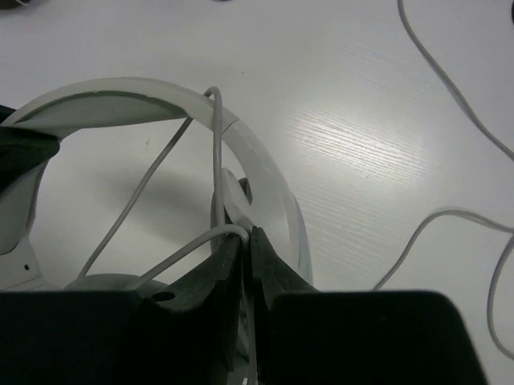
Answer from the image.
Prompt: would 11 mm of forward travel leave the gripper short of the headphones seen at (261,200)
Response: Yes.

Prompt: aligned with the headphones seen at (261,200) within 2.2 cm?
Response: Yes.

